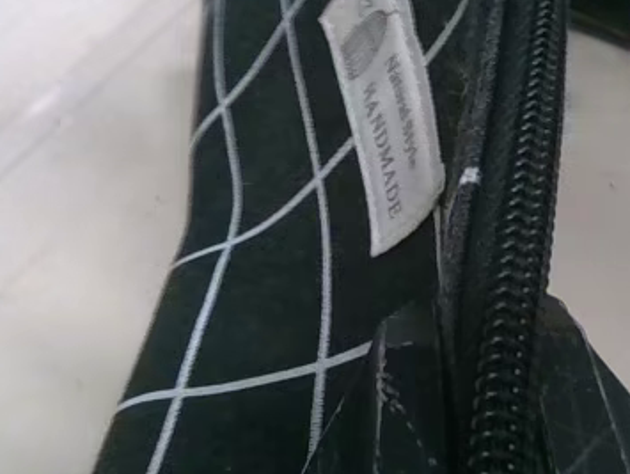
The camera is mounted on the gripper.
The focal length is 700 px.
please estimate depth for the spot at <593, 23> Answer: 7.8 in
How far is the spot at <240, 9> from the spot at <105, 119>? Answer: 2.4 in
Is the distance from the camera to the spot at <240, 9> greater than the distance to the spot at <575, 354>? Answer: Yes
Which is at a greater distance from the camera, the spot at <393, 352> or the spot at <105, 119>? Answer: The spot at <105, 119>
